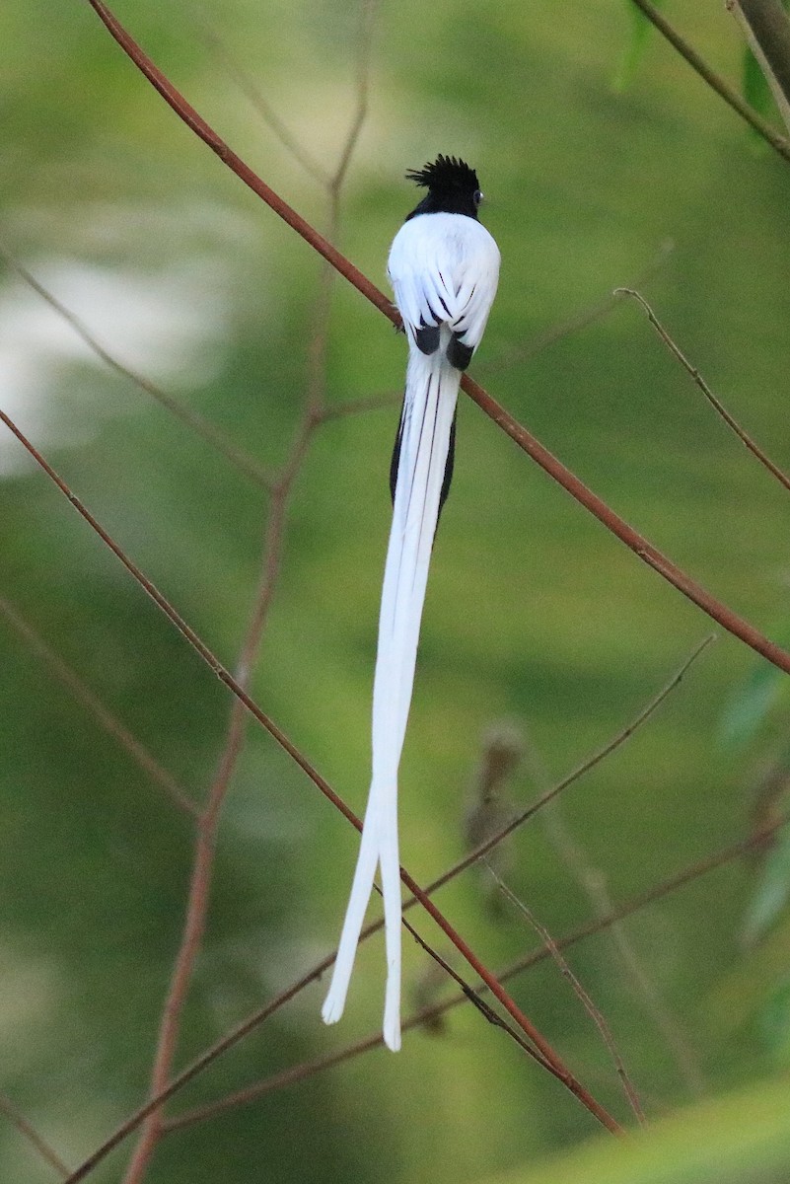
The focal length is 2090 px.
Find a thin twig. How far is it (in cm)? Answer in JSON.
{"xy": [249, 657], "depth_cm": 115.8}
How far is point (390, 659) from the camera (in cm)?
88.6
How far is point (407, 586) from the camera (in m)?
0.908
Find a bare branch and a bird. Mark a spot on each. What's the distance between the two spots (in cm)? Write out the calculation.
Bare branch: at (576, 990), depth ≈ 94.4 cm
Bird: at (421, 487), depth ≈ 94.3 cm
Difference in the image plane ≈ 23.7 cm
Depth difference = 94.4 − 94.3 = 0.1 cm
Straight-line distance = √(difference in the image plane² + depth difference²) = √(23.7² + 0.1²) = 23.7 cm
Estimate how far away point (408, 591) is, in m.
0.906
